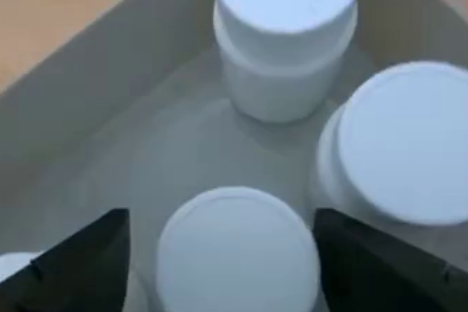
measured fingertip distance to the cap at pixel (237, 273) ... 1.8 cm
